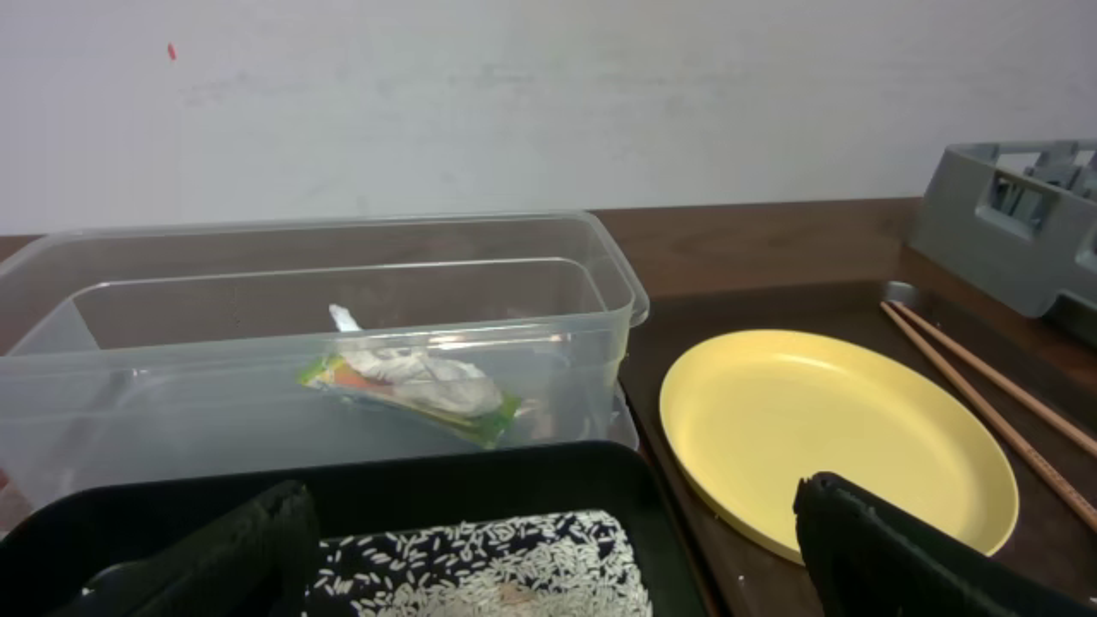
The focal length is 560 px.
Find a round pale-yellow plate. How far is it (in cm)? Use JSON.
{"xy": [791, 405], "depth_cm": 35.2}
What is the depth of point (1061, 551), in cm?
27.2
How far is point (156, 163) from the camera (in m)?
0.517
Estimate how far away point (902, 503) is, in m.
0.290
